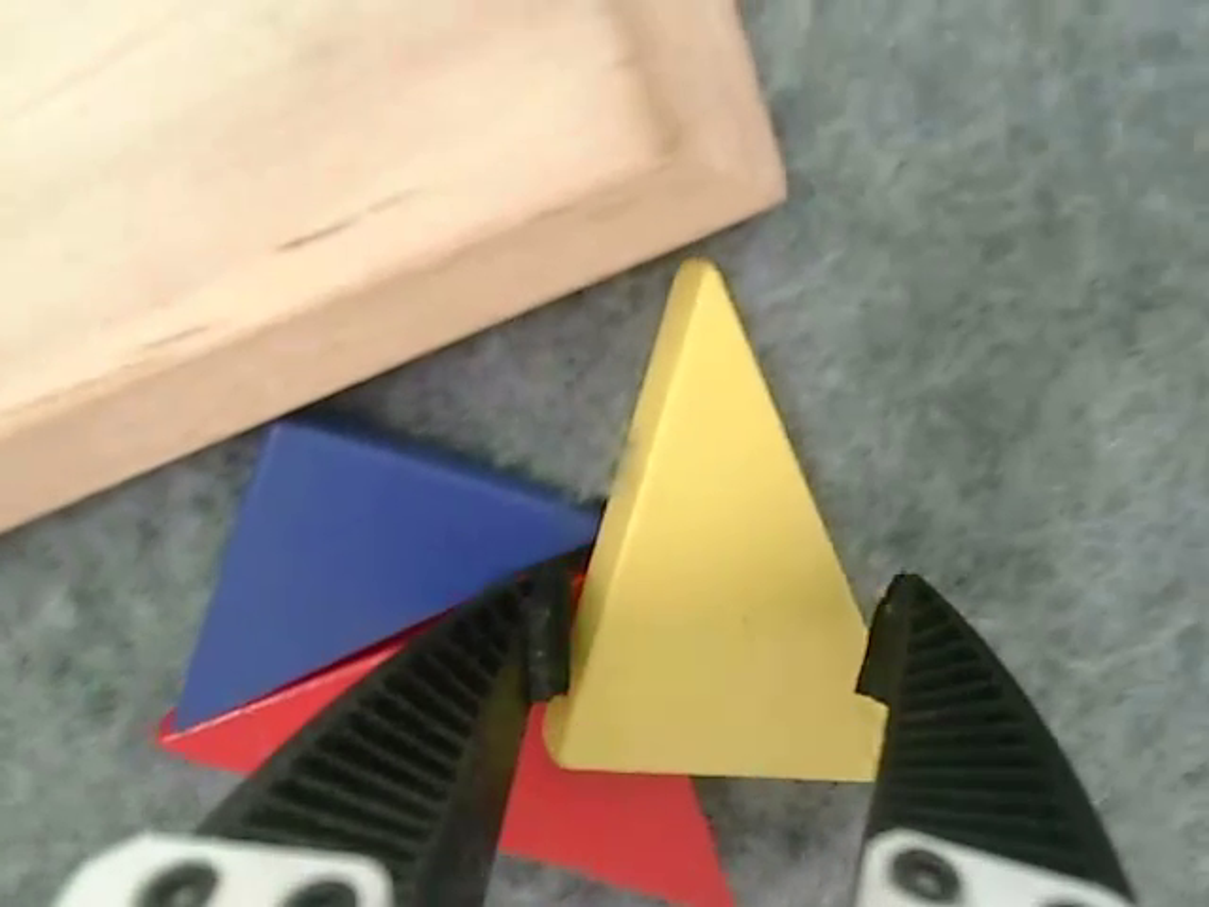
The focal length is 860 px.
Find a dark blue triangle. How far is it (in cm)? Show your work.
Position in the image: (367, 533)
Edges: (295, 422), (394, 634)
Size in pixels = sqrt((394 - 295)^2 + (634 - 422)^2) = 234 px
True size: about 3.3 cm
Depth = focal length * true size / size in pixels = 860 * 3.3 / 234 = 12.1 cm
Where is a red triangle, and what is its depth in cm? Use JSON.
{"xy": [631, 832], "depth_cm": 13.9}
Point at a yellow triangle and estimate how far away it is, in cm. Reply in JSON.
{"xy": [720, 628], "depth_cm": 12.0}
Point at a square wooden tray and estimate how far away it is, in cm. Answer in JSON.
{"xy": [271, 199], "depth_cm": 10.1}
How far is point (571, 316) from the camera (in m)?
0.114
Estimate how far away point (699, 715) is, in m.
0.124
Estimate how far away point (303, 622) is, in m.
0.115
